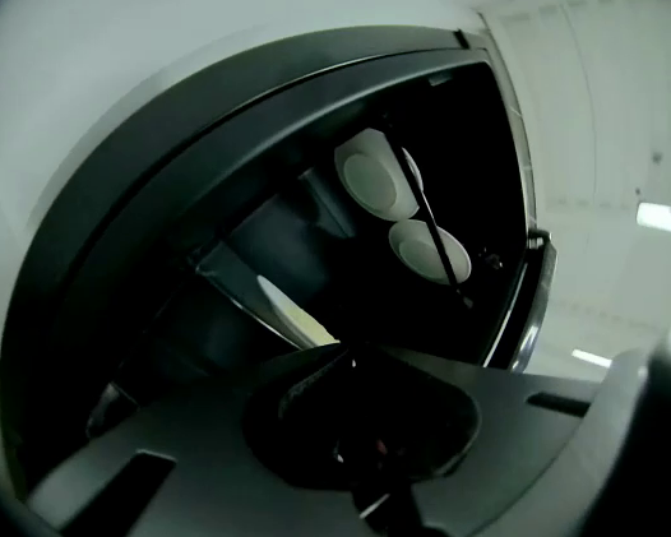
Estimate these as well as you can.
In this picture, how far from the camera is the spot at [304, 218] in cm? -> 37.9
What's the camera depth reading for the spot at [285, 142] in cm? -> 6.3
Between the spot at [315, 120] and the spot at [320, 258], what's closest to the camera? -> spot at [315, 120]
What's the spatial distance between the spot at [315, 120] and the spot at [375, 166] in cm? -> 17.8
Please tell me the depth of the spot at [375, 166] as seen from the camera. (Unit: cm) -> 21.4
